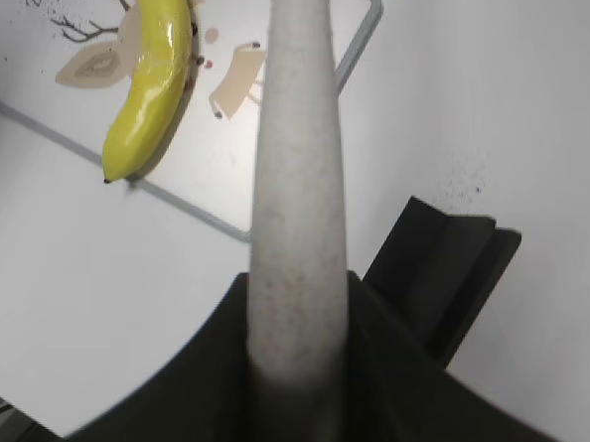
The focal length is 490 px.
Seen from the camera, the spot at pixel (349, 341) lies at a depth of 9.1 centimeters.
Weighing the spot at pixel (481, 34) against the spot at pixel (2, 209) for camera distance, the nearer is the spot at pixel (481, 34).
Measured from the camera, the spot at pixel (437, 323) is 26.1 centimeters away.
